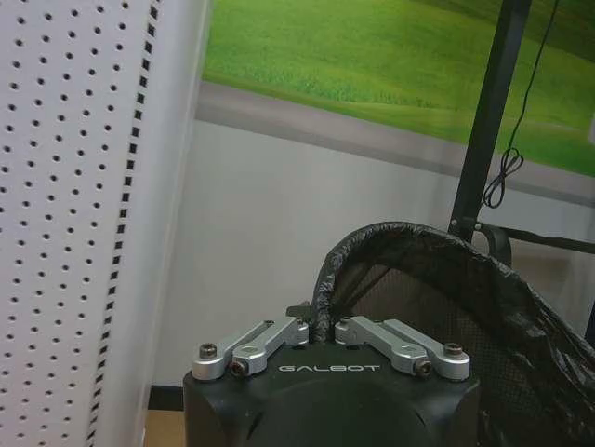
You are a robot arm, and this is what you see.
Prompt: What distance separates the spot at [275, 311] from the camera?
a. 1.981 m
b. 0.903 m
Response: b. 0.903 m

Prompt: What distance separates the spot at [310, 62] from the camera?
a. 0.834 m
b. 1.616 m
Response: a. 0.834 m

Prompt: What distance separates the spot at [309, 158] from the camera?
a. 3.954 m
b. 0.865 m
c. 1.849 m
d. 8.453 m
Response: b. 0.865 m

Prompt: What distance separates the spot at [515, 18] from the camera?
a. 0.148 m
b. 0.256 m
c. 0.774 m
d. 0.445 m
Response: c. 0.774 m

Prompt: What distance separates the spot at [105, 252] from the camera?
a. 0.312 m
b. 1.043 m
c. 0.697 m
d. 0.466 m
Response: a. 0.312 m

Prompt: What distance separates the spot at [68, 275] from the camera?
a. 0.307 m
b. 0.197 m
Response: a. 0.307 m

